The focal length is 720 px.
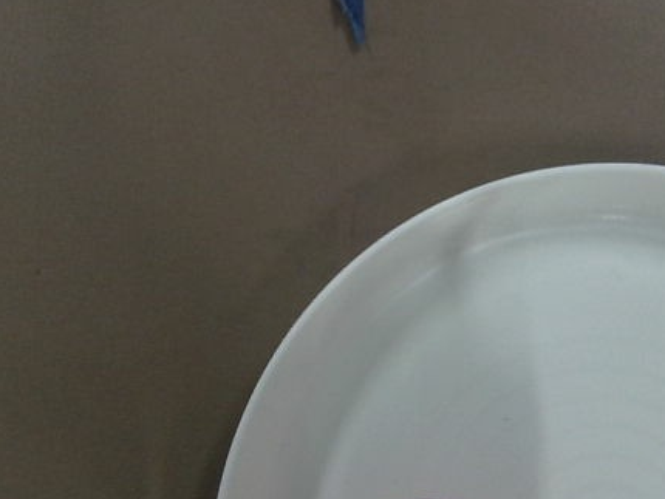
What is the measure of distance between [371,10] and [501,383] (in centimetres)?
10.7

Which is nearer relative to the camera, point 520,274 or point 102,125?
point 520,274

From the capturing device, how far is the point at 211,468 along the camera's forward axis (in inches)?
7.31

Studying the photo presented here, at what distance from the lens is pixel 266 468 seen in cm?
16.9

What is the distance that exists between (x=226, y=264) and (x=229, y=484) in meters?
0.06

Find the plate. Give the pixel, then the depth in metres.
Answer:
(613, 354), 0.176 metres

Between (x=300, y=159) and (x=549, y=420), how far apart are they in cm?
9.2

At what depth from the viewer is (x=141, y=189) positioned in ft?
0.64

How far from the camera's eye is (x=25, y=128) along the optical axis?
201mm

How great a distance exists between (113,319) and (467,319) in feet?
0.30

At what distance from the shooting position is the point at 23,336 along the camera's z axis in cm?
19.4

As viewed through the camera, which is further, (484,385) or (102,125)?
(102,125)

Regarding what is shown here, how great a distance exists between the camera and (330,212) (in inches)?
7.53

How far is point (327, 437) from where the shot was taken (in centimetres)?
17.6

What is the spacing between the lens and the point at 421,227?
0.17 m

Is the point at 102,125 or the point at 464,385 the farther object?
the point at 102,125

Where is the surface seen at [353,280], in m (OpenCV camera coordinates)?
(0.005, 0.007, 0.168)

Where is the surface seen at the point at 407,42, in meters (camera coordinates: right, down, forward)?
(0.021, -0.057, 0.195)
